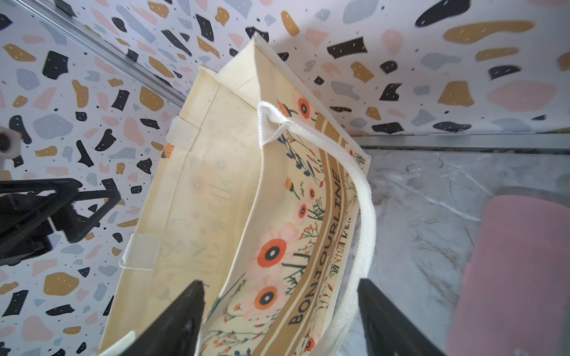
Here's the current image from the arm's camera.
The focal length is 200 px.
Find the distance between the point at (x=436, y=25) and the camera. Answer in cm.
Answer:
22.1
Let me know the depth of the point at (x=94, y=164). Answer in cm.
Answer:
51.2
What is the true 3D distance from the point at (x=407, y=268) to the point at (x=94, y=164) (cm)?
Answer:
72.3
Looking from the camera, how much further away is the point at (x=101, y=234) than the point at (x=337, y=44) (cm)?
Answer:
25.6
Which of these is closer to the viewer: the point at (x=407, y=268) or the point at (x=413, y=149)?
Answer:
point at (x=407, y=268)
